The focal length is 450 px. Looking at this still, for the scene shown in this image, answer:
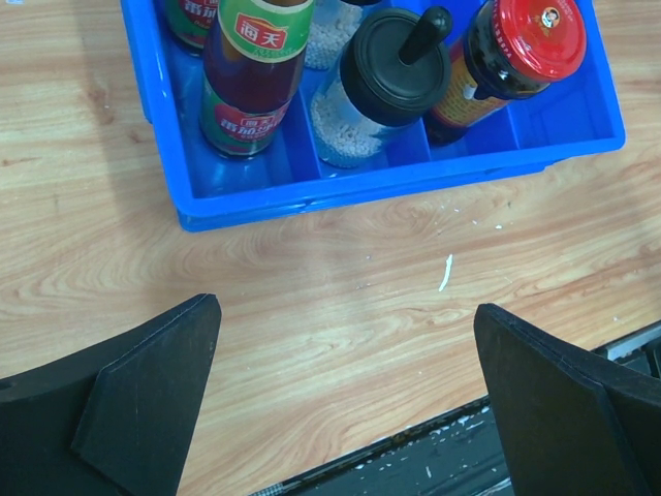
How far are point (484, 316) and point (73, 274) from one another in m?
0.260

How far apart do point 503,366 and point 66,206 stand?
283 mm

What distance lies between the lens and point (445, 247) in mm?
379

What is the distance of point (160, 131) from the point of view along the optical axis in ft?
0.764

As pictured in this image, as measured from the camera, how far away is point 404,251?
0.366m

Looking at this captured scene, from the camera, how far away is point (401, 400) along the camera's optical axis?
0.349 metres

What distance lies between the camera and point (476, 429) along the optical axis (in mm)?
368

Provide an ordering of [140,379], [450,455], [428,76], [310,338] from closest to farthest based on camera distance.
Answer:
[140,379] < [428,76] < [310,338] < [450,455]

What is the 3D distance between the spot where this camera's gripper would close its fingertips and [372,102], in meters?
0.142

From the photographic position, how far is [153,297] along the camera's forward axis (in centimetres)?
30.1

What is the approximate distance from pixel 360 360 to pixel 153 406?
0.252 metres

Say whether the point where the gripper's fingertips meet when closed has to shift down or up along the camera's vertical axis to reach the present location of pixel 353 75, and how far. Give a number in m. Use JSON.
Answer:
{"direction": "up", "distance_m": 0.115}

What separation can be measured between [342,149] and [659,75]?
1.445 ft

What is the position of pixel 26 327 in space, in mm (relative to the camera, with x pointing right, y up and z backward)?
(-186, -48, -276)

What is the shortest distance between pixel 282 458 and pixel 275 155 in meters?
0.218

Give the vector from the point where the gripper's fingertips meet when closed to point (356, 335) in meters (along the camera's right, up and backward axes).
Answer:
(0.016, -0.047, -0.195)

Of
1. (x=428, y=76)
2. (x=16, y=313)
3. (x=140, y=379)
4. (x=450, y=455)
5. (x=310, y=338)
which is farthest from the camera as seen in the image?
(x=450, y=455)

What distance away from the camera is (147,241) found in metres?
0.304

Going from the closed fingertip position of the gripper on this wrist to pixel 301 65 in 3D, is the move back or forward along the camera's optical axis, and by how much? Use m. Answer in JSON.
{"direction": "forward", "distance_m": 0.078}

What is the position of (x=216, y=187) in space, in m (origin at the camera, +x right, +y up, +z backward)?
(-0.080, 0.043, -0.318)

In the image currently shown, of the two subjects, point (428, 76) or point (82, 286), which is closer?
point (428, 76)

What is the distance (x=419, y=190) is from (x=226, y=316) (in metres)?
0.184

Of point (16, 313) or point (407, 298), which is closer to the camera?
point (16, 313)

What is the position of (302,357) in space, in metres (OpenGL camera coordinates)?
(-0.021, -0.080, -0.328)

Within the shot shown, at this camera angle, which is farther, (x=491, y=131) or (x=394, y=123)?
(x=491, y=131)

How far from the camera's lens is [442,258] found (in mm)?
377

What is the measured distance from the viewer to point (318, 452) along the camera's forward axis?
324mm
